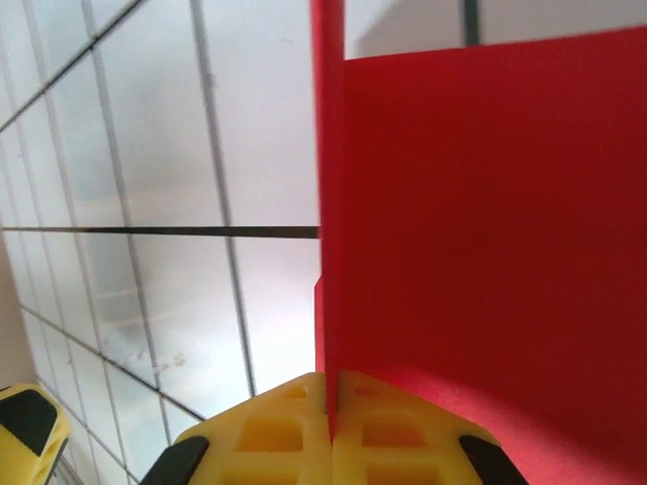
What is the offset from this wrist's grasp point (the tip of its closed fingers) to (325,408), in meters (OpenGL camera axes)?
(-0.002, 0.006, 0.022)

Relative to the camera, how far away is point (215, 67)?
14.2cm

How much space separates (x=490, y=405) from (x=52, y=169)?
339mm

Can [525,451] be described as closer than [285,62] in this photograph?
Yes

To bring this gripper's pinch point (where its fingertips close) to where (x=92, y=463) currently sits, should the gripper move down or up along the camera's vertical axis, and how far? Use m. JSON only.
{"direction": "down", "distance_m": 0.191}

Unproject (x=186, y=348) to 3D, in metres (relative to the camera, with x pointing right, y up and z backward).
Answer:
(-0.070, -0.052, -0.204)

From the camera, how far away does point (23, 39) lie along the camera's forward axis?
11.35 inches

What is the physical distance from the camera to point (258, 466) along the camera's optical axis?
2.29 inches

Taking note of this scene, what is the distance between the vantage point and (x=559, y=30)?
0.237ft

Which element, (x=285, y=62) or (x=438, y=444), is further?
(x=285, y=62)

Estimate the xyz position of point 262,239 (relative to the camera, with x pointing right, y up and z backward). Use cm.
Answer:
(-2.2, 0.2, -14.4)

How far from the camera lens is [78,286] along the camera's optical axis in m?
0.318

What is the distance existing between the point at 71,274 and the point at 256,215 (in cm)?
25.9

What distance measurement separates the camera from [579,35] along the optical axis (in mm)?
70

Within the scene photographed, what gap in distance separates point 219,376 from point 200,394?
0.092ft

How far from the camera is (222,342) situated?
0.178 m

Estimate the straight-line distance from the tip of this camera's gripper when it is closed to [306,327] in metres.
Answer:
0.045

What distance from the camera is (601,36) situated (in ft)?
0.225

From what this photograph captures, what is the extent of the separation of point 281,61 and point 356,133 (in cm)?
3.9

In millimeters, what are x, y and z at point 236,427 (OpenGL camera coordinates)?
(-15, -30, -67)

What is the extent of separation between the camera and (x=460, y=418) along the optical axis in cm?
6.9

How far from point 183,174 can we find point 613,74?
0.151 m

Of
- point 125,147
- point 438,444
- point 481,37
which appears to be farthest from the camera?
point 125,147

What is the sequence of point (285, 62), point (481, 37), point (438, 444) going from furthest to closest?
point (285, 62)
point (481, 37)
point (438, 444)

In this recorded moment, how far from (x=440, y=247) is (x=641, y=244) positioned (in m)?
0.038

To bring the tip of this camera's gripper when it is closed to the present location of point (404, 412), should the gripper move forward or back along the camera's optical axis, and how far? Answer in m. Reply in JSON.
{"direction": "back", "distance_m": 0.022}
